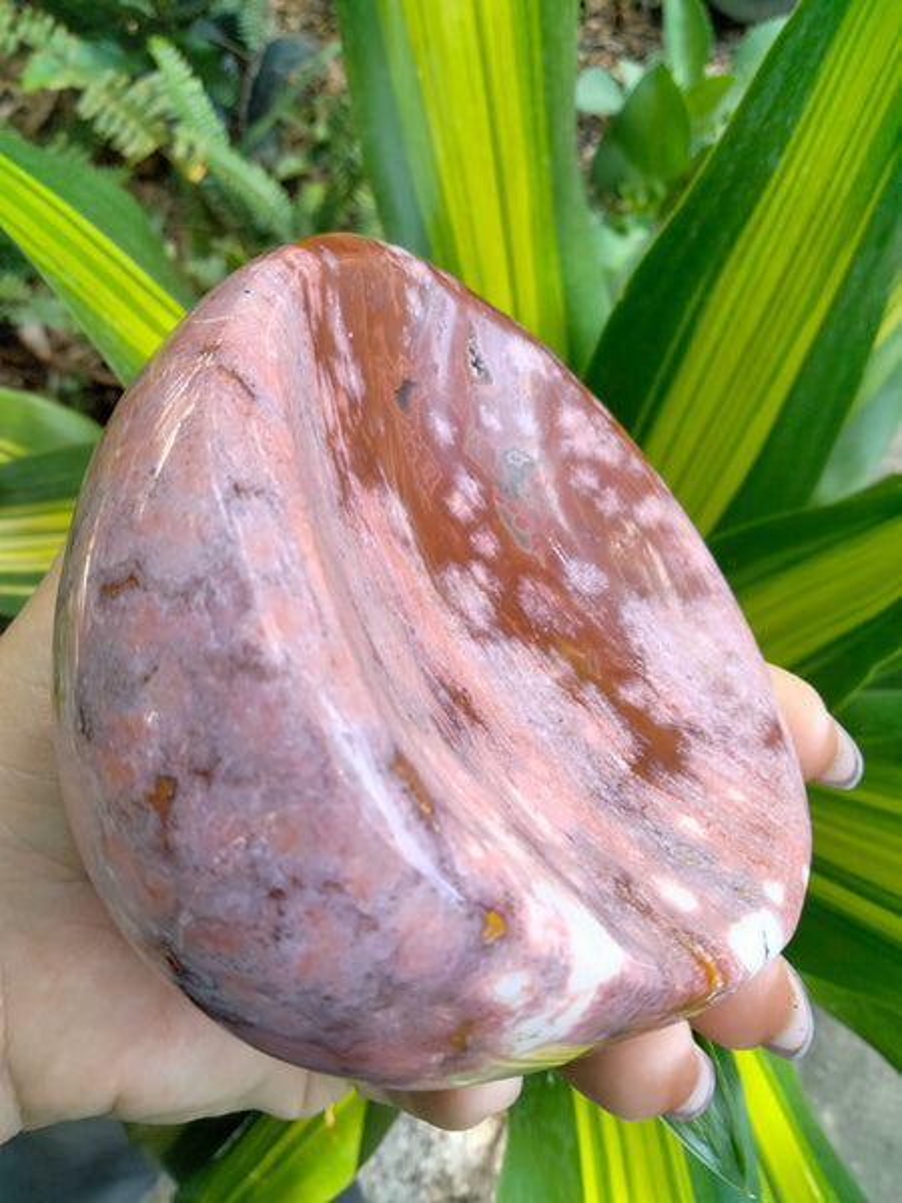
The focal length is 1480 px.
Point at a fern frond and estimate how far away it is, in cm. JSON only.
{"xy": [215, 147], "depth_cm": 55.5}
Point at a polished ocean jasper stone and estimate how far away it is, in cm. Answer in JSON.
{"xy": [411, 688], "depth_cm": 21.0}
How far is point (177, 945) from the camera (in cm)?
19.6
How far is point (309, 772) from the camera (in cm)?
18.8
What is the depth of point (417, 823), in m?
0.192
